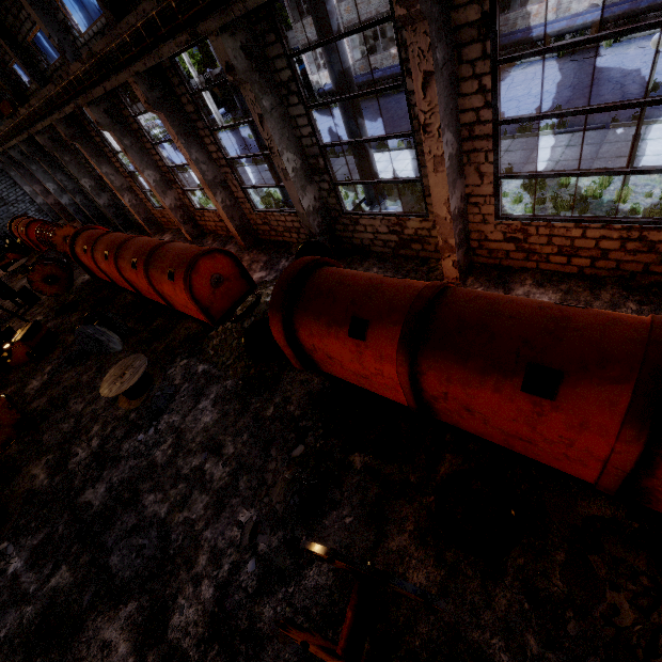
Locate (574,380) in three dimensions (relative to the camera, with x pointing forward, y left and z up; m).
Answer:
(4.32, -3.05, -0.62)

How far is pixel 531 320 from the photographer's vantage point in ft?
15.9

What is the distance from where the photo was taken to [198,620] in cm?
587

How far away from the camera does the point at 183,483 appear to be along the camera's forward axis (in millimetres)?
7675

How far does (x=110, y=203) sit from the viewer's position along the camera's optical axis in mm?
21541

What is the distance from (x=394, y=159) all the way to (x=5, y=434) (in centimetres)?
1866

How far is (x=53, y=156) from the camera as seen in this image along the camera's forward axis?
72.6 feet

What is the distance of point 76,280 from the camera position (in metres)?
19.7

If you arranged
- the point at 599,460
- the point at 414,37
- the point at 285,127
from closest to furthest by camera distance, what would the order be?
1. the point at 599,460
2. the point at 414,37
3. the point at 285,127

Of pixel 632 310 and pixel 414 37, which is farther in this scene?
pixel 632 310

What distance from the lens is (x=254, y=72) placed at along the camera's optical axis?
8.00m

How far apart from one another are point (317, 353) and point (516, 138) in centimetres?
1272

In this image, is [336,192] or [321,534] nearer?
[321,534]

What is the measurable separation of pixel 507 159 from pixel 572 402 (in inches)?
463

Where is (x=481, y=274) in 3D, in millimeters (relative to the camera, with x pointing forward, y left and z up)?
(8758, -3818, 1430)

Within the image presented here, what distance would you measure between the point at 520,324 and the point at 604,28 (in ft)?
76.0

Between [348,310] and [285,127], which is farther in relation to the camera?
[285,127]

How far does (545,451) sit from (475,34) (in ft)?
22.2

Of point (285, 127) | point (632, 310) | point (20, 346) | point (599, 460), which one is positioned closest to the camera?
point (599, 460)

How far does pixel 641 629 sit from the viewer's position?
4022 millimetres

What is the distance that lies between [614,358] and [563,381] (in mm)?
602

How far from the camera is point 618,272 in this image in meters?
7.18

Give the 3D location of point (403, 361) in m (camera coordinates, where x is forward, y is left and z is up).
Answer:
(5.82, -1.22, -0.52)
